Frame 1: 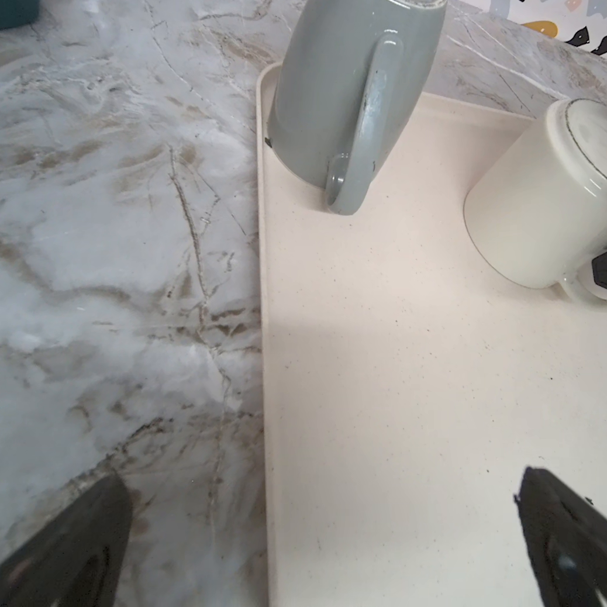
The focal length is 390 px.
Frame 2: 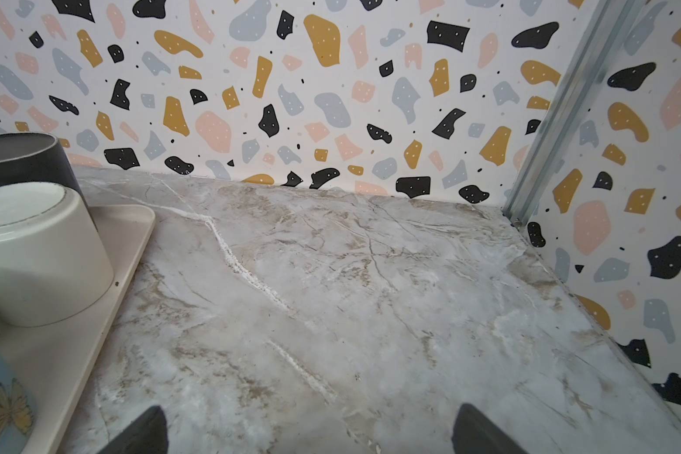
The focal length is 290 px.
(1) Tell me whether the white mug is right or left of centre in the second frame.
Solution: Left
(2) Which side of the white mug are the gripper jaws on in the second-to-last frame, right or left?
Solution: Left
